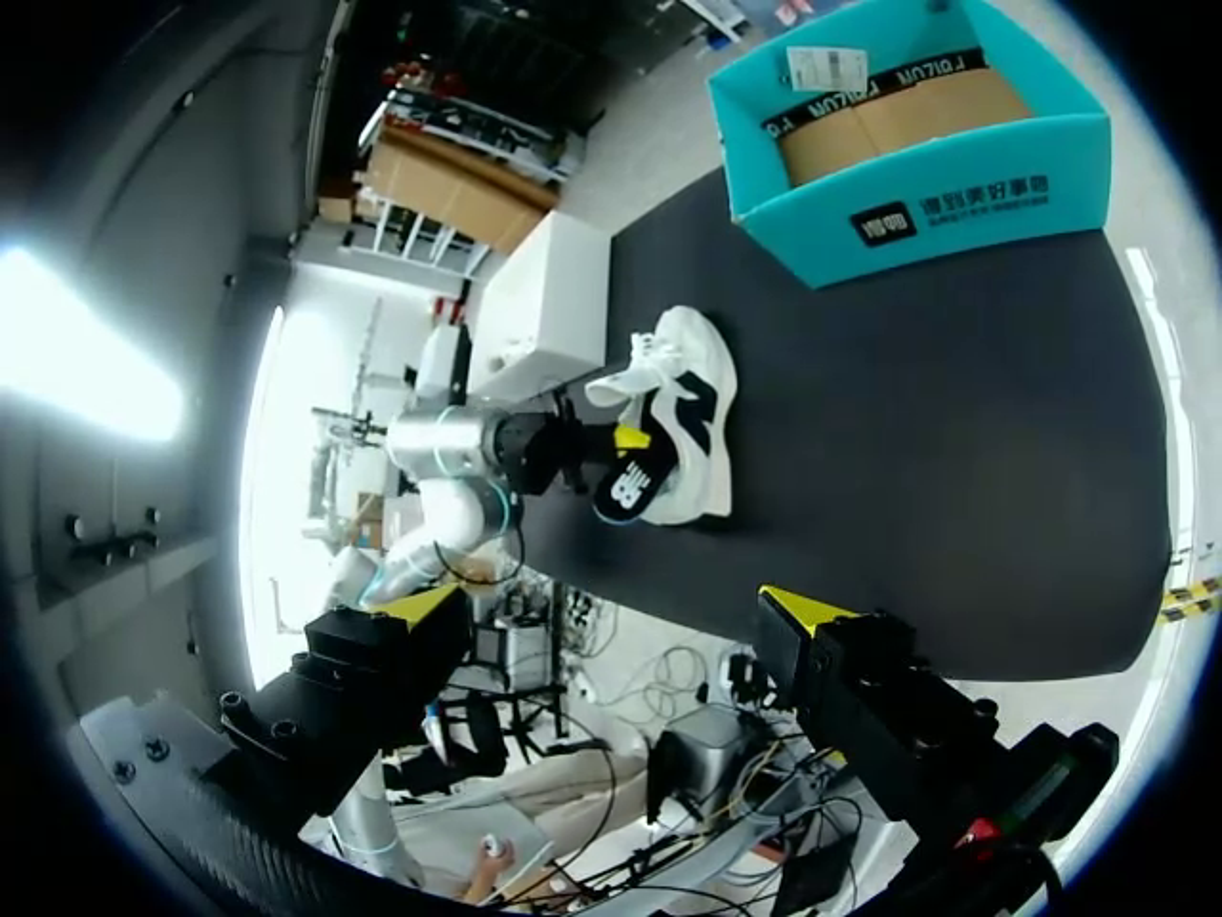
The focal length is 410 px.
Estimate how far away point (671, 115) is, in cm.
198.3
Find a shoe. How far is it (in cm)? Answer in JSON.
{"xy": [680, 363], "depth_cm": 48.0}
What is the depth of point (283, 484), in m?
3.59
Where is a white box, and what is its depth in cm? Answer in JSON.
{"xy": [541, 316], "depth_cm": 64.6}
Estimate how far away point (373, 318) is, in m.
3.67
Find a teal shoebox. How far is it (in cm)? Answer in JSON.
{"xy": [898, 167], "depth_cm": 19.3}
